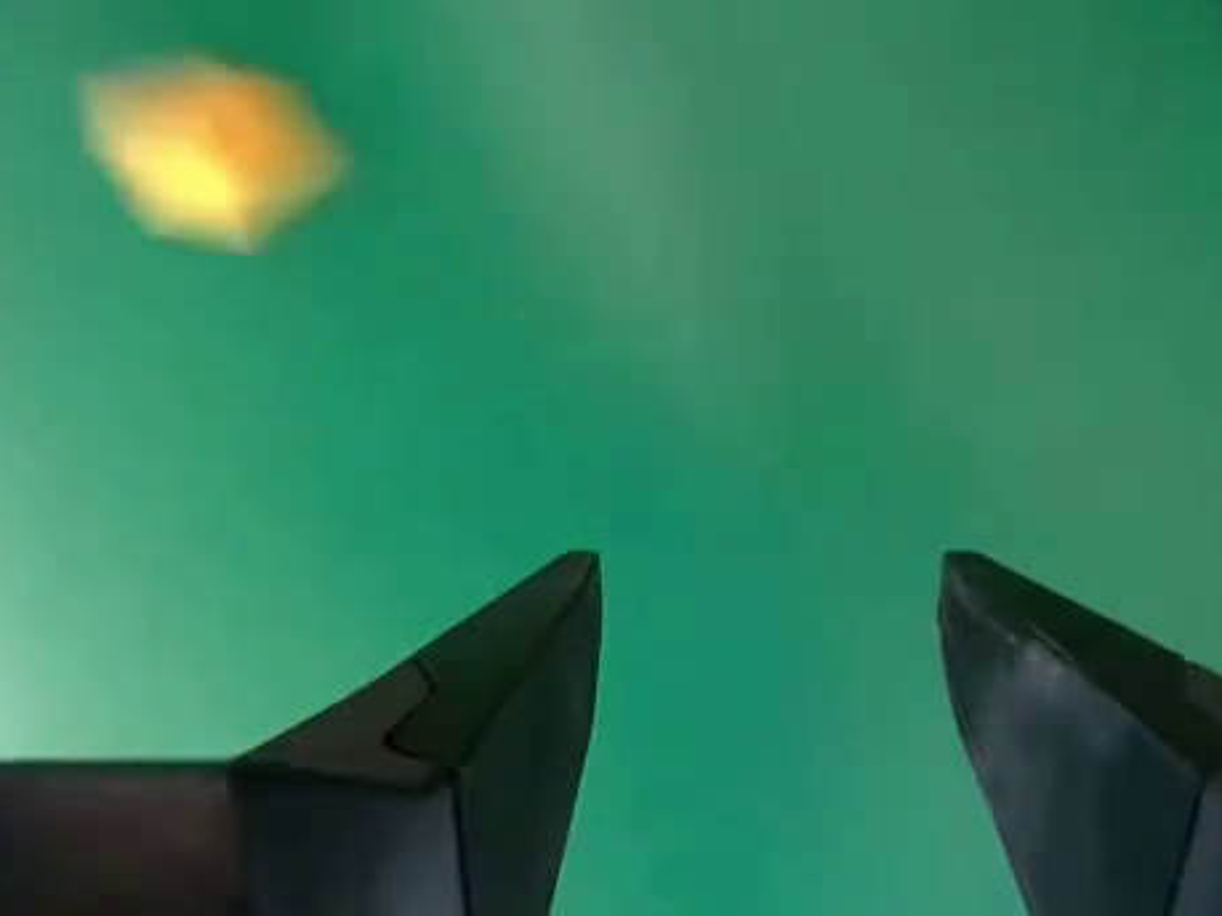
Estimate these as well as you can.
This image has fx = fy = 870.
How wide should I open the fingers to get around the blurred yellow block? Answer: 56 millimetres
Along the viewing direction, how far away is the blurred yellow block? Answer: 229 millimetres
